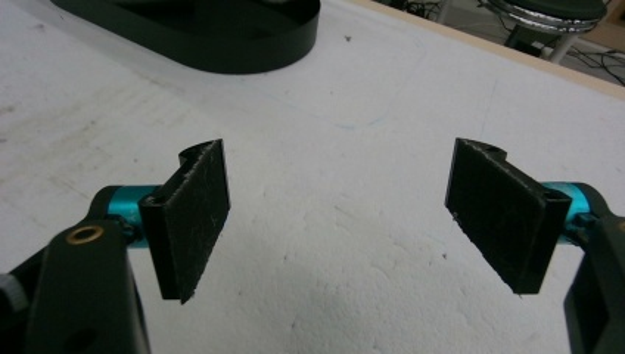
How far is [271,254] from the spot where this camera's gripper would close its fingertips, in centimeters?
6.8

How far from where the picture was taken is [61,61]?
247mm

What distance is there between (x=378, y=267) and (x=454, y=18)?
219.6 centimetres

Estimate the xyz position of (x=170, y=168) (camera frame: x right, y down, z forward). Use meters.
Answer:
(-0.085, -0.005, 0.192)

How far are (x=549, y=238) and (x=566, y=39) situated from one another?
6.459 ft

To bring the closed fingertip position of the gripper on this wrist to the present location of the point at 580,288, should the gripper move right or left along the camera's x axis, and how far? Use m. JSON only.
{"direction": "right", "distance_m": 0.050}

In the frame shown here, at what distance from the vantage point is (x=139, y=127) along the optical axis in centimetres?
21.0

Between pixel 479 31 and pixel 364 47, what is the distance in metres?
1.948

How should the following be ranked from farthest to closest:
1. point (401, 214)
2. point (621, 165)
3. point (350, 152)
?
point (621, 165)
point (350, 152)
point (401, 214)

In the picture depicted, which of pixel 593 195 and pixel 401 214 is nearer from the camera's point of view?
pixel 593 195

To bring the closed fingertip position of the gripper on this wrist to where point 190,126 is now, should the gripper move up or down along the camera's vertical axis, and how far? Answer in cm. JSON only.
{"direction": "up", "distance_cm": 4.1}

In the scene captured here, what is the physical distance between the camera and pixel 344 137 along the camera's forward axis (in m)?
0.224

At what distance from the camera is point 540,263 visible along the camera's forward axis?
0.076 m

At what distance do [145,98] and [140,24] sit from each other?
7.0cm

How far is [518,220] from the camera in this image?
0.261 ft

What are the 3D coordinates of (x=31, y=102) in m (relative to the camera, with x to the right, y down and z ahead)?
(-0.190, -0.050, 0.215)

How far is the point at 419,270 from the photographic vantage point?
0.546 feet

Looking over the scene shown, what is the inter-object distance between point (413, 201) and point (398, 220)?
0.018 meters

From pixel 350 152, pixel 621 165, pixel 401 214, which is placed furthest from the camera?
pixel 621 165

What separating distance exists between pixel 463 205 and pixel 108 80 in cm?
25.6

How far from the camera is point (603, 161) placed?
23.8 cm

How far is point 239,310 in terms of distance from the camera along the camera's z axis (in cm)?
14.6

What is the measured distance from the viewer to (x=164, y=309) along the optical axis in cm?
14.3

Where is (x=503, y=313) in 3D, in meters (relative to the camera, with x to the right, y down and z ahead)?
(0.094, 0.067, 0.156)

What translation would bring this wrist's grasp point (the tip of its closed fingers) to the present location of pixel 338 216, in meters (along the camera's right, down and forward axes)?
(0.006, 0.016, 0.070)

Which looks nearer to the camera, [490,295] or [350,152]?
[490,295]

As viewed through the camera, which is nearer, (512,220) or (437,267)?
(512,220)
